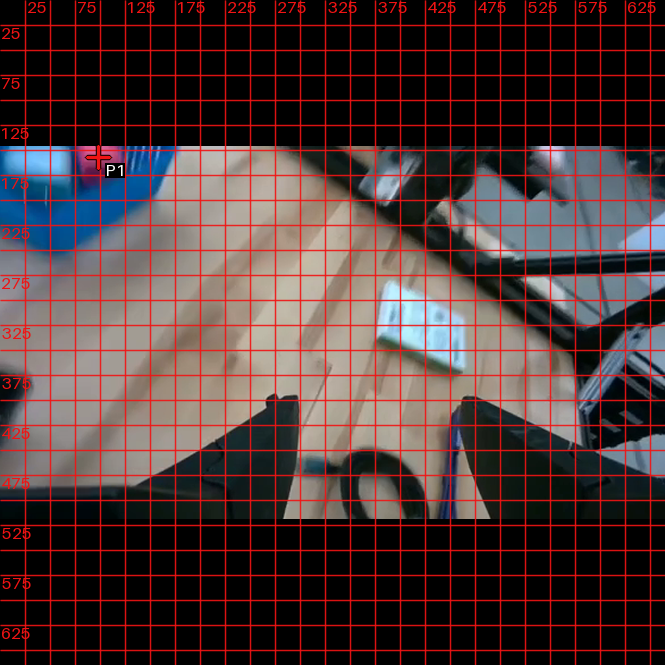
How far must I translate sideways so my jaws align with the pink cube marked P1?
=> left 225 millimeters
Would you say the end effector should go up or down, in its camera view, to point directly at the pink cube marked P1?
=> up
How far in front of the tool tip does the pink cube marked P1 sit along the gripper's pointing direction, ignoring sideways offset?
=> 251 millimeters
